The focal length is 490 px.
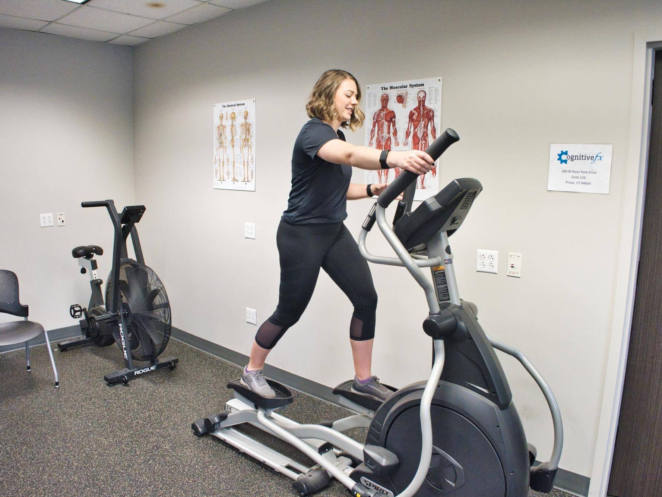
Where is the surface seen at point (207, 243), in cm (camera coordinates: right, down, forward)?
(-93, -4, 370)

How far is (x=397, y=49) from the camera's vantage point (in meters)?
2.48

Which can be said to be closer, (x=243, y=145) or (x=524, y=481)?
(x=524, y=481)

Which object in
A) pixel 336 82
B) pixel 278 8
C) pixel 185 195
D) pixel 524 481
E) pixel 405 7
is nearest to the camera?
pixel 524 481

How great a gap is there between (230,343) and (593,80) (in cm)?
281

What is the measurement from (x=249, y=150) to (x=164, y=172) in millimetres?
1095

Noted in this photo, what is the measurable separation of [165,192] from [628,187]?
332cm

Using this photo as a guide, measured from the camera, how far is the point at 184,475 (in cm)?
222

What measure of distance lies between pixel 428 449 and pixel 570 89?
153cm

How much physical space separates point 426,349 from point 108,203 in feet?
7.48

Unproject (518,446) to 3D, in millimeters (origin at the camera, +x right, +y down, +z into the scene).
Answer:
(582, 615, 1511)

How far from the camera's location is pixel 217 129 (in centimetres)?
351

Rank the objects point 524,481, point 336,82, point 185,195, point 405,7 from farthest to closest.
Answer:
point 185,195 > point 405,7 > point 336,82 > point 524,481

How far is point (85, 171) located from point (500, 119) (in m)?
3.34

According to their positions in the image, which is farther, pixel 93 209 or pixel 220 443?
pixel 93 209

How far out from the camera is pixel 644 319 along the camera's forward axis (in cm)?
201

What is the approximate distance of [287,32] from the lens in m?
2.97

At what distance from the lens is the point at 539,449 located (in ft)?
7.33

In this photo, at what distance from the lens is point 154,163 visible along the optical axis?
4.10m

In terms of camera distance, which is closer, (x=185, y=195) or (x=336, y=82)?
(x=336, y=82)

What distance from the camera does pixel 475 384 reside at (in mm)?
1558

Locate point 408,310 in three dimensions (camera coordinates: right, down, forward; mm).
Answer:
(408, 325, 2574)

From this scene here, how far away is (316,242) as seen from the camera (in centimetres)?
211
